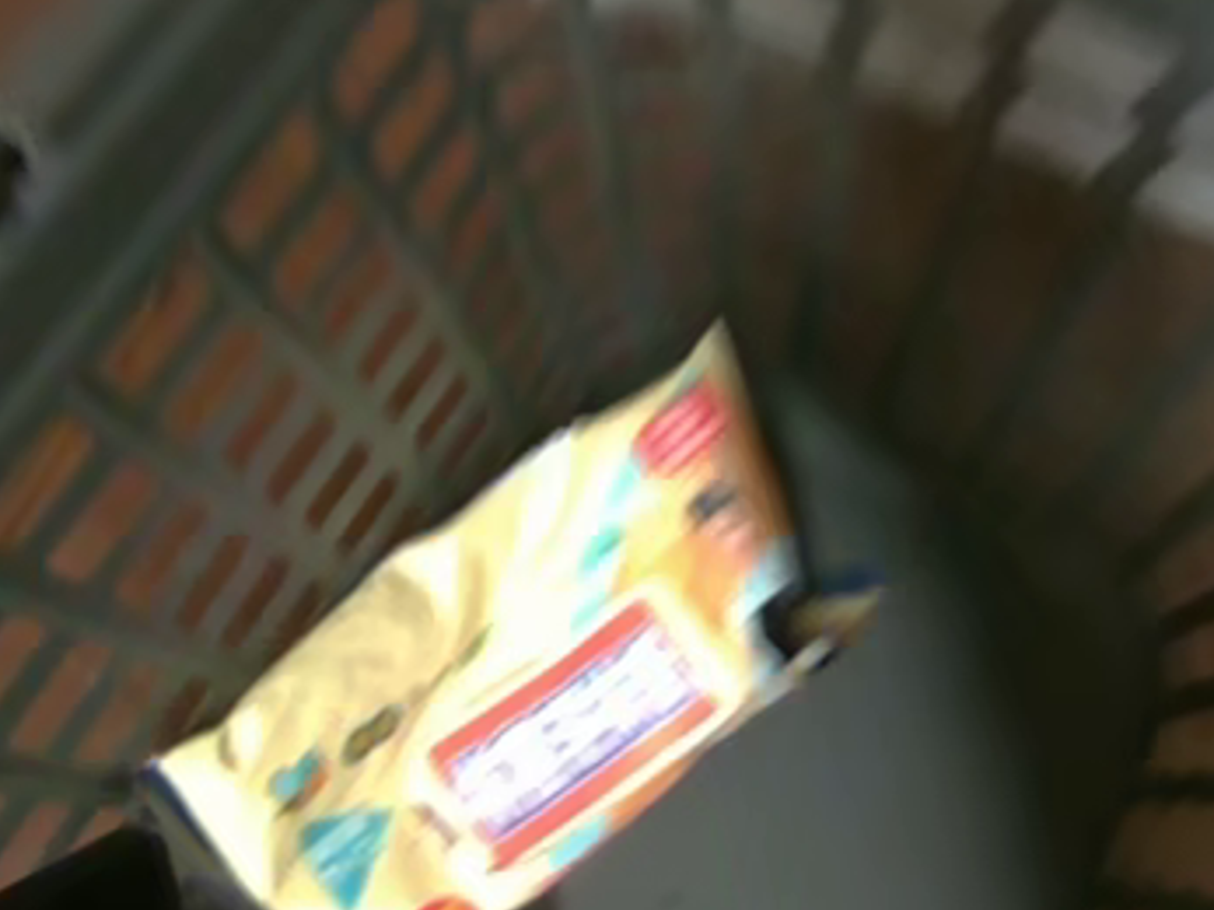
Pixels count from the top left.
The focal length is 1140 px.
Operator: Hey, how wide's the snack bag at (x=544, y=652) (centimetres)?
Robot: Approximately 10.4 cm.
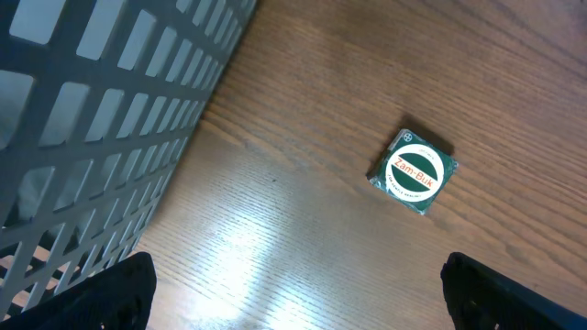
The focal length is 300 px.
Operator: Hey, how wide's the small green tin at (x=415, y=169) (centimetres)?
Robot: Approximately 6.5 cm.
